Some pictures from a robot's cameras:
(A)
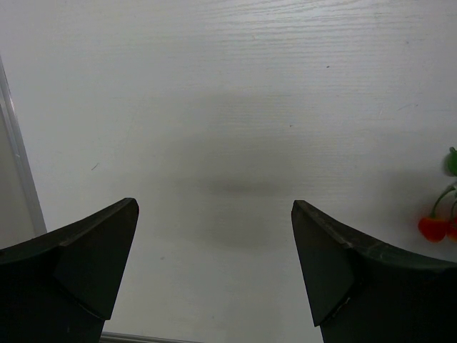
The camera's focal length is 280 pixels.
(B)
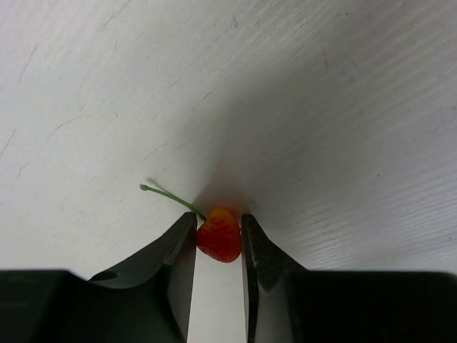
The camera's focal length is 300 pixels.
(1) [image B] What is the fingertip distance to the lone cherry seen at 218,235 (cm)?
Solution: Roughly 1.6 cm.
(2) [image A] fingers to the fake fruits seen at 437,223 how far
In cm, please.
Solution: roughly 24.1 cm
